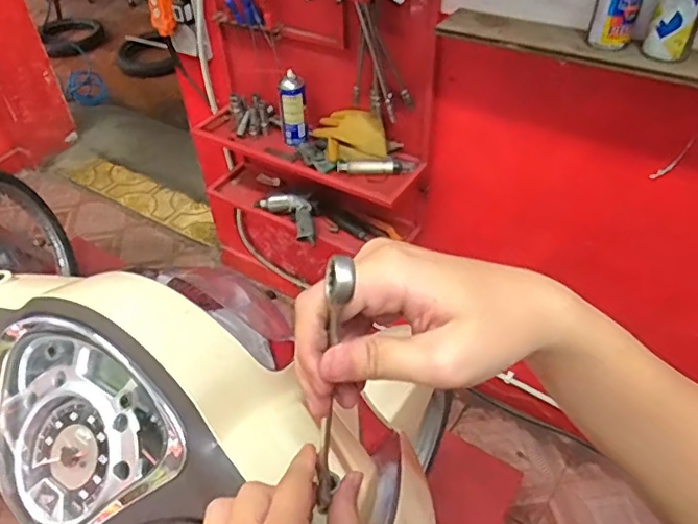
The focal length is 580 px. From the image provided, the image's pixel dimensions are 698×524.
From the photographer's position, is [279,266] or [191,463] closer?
[191,463]

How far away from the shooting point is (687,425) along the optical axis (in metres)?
0.324

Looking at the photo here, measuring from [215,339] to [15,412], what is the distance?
0.574 ft

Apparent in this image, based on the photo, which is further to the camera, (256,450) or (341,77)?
(341,77)

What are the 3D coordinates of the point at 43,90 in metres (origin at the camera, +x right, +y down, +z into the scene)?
(-1.315, -0.738, 2.427)

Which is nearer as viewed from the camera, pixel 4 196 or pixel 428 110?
pixel 428 110

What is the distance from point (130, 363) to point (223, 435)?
8.1 cm

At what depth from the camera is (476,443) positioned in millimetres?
1585

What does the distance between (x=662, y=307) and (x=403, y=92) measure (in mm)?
708

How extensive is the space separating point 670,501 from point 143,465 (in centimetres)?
32.8

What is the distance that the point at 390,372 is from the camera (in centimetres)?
26.8

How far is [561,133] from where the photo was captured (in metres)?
1.127

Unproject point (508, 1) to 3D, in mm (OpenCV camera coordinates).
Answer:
(283, -464, 1058)

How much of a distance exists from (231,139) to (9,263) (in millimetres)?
770

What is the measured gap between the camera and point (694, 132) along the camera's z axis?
964mm

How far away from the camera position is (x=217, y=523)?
0.305 m

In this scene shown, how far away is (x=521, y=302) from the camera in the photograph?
286 millimetres

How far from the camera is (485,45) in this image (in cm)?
101.9

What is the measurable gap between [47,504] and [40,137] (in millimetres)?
2494

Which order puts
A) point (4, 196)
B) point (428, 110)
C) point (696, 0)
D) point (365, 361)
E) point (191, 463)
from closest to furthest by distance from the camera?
1. point (365, 361)
2. point (191, 463)
3. point (696, 0)
4. point (428, 110)
5. point (4, 196)

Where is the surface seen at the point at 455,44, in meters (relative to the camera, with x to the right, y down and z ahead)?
(0.195, -0.402, 1.090)

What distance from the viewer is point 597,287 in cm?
133.2

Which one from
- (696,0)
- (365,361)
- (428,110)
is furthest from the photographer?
(428,110)
